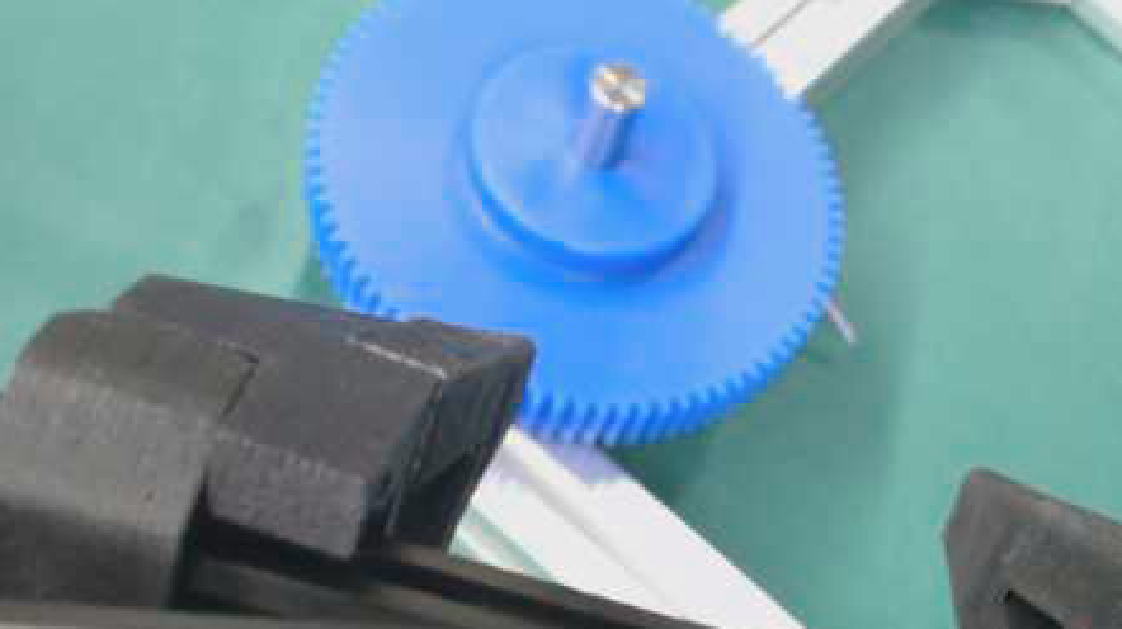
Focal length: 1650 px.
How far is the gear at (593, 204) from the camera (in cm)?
35.2
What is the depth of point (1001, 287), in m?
0.422
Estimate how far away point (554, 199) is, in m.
0.338
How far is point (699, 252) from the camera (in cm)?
35.8
